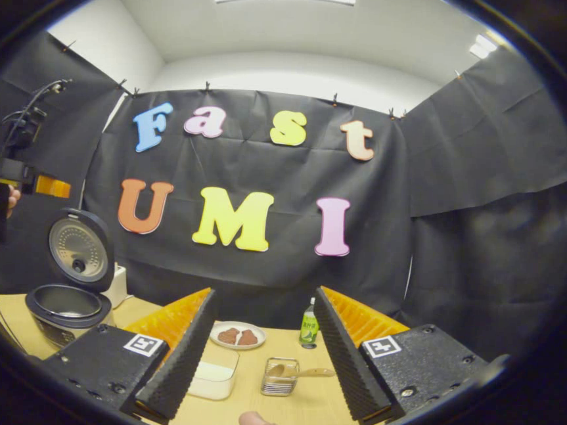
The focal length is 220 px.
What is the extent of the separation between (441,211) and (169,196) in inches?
53.17

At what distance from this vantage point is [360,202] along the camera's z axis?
3.340 feet

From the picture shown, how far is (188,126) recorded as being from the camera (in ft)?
3.46

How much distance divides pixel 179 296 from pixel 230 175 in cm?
73.7

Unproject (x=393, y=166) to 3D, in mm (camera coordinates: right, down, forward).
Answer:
(660, -303, 1101)

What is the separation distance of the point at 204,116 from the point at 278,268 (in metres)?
1.07

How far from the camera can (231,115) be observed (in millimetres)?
1118

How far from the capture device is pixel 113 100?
878 mm

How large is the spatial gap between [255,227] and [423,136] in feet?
3.71

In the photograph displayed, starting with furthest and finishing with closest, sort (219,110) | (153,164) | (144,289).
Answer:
(219,110) > (153,164) > (144,289)

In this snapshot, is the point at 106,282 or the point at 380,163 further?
the point at 380,163

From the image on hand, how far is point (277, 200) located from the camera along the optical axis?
103.3 centimetres

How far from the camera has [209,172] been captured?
40.07 inches

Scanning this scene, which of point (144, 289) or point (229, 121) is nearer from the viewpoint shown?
point (144, 289)

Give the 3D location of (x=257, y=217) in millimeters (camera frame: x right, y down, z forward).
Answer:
(-122, 25, 1003)

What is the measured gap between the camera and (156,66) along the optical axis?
1.48 m

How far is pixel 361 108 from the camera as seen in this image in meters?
1.23
